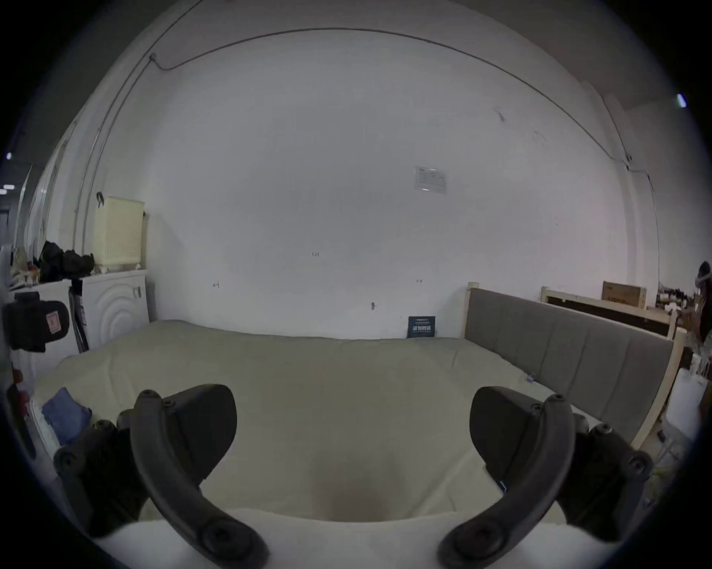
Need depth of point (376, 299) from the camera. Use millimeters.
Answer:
1202 millimeters
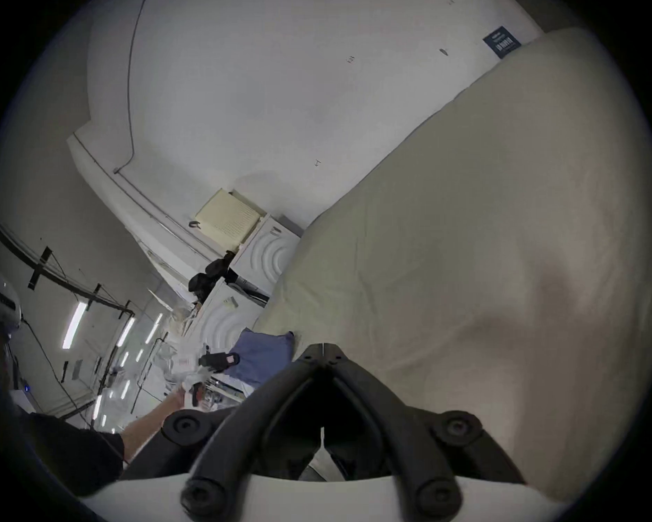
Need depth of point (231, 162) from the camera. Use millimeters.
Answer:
1334 millimeters
